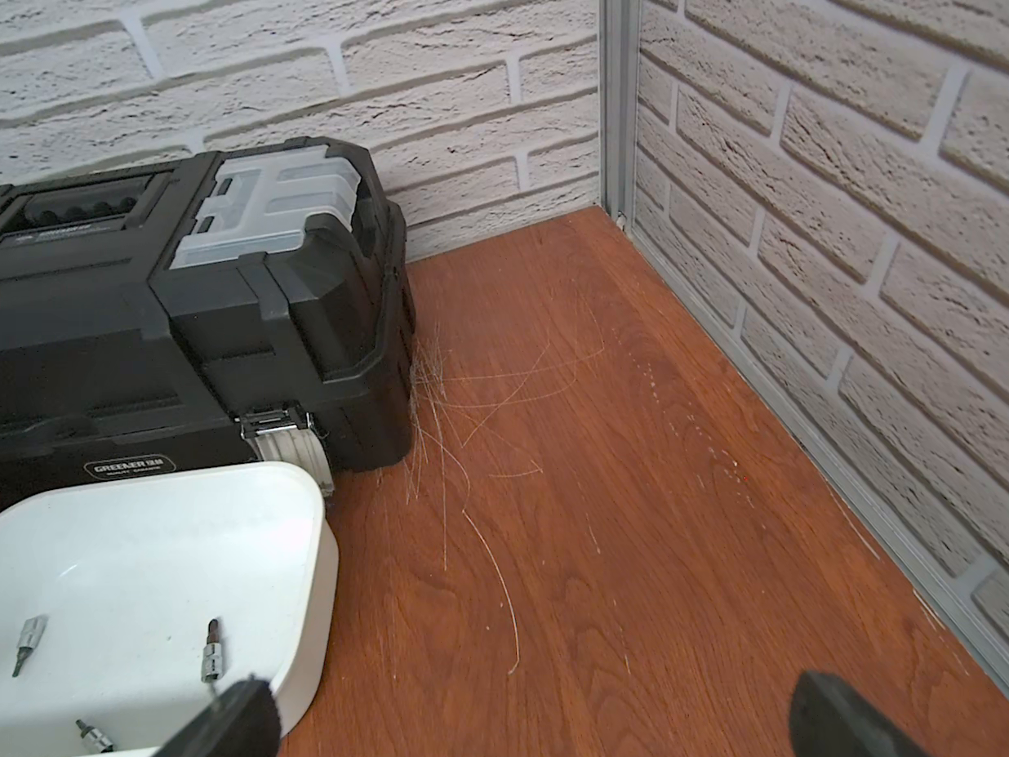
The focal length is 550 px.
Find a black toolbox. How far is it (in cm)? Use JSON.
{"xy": [169, 316], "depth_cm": 31.7}
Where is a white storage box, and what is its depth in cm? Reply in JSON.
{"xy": [136, 558], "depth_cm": 39.9}
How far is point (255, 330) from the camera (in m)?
0.326
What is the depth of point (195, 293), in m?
0.317
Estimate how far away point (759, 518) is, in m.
0.382
